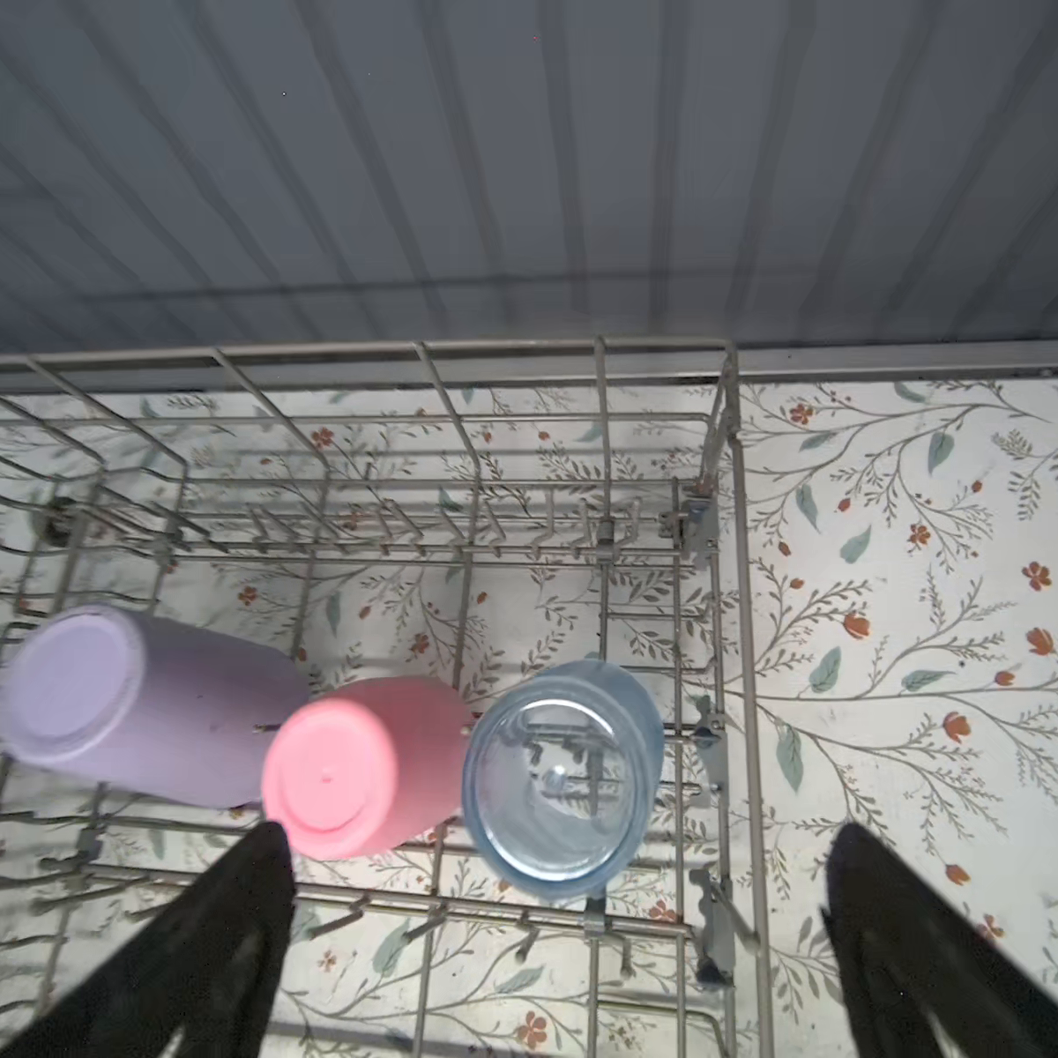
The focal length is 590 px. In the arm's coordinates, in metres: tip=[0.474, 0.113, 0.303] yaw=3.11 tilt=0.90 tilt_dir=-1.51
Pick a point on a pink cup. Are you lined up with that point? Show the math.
Pink cup: at (370, 751)
Spot straight below the gripper: (594, 825)
Offset right in the picture ≈ -0.093 m
Offset up in the picture ≈ 0.026 m
Picture right, in the arm's axes = (cos(yaw), sin(yaw)) = (cos(3.11), sin(3.11)) = (-1.000, 0.032)
Picture up, in the arm's axes = (-sin(yaw), cos(yaw)) = (-0.032, -1.000)
Move = offset right · picture right + offset up · picture up = -0.093 · (-1.000, 0.032) + 0.026 · (-0.032, -1.000) = (0.092, -0.029) m
Goal = tip + move = (0.474, 0.113) + (0.092, -0.029) = (0.566, 0.084) m
Distance to move = √(0.092² + (-0.029)²) = 0.096 m
Lined up (within 0.02 m)? 0.096 ≥ 0.02, so no
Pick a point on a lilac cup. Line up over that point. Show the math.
Lilac cup: at (135, 699)
Spot straight below the gripper: (594, 825)
Offset right in the picture ≈ -0.183 m
Offset up in the picture ≈ 0.044 m
Picture right, in the arm's axes = (cos(yaw), sin(yaw)) = (cos(3.11), sin(3.11)) = (-1.000, 0.032)
Picture up, in the arm's axes = (-sin(yaw), cos(yaw)) = (-0.032, -1.000)
Move = offset right · picture right + offset up · picture up = -0.183 · (-1.000, 0.032) + 0.044 · (-0.032, -1.000) = (0.182, -0.050) m
Goal = tip + move = (0.474, 0.113) + (0.182, -0.050) = (0.656, 0.063) m
Distance to move = √(0.182² + (-0.050)²) = 0.189 m
Already lined up (within 0.02 m)? 0.189 ≥ 0.02, so no
